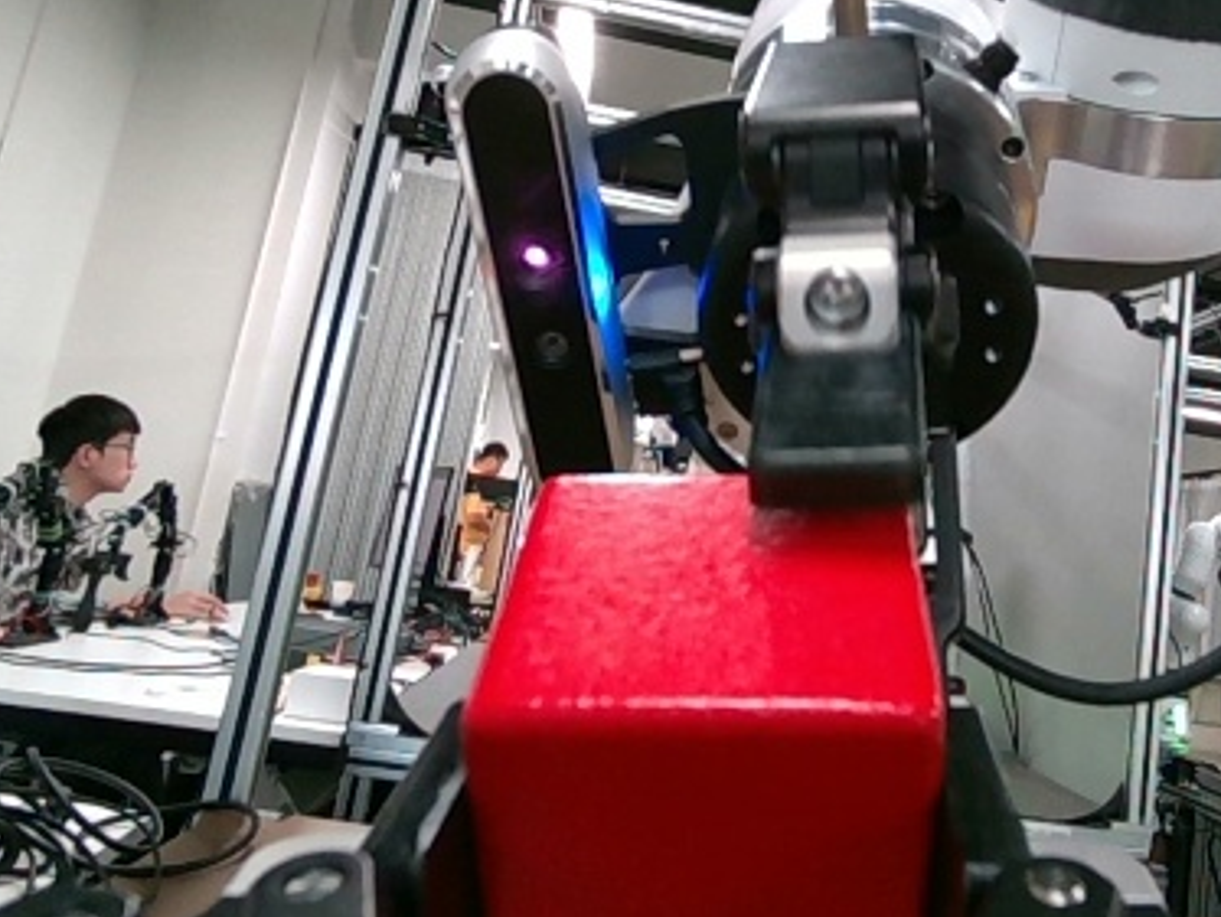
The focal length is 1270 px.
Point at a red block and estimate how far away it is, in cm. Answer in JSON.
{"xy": [706, 703], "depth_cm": 12.2}
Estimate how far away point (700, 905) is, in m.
0.129
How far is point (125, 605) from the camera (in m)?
2.561
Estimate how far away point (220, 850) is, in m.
1.032
